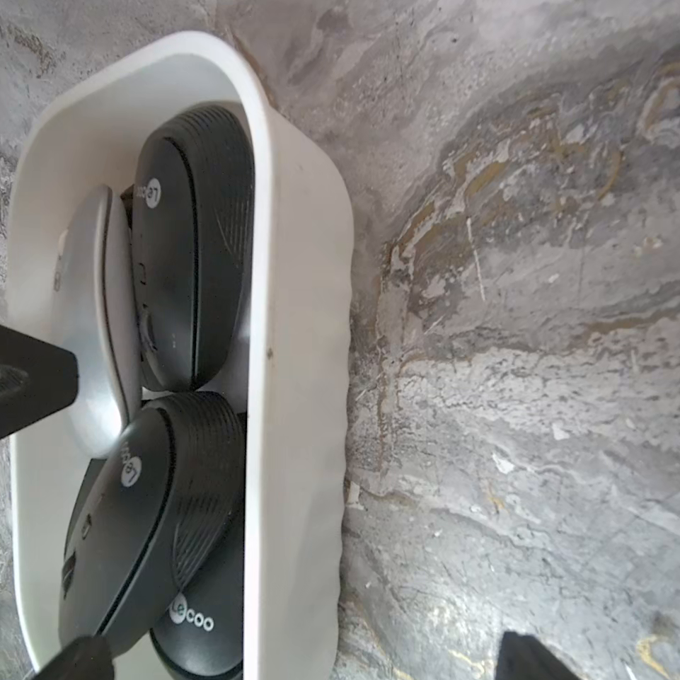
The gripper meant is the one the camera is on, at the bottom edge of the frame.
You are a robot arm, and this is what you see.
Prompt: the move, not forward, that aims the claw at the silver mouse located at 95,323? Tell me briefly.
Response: Adjust 3.1 in left and 1.2 in up.

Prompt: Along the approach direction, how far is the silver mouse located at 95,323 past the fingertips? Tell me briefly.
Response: About 4.1 in along the axis.

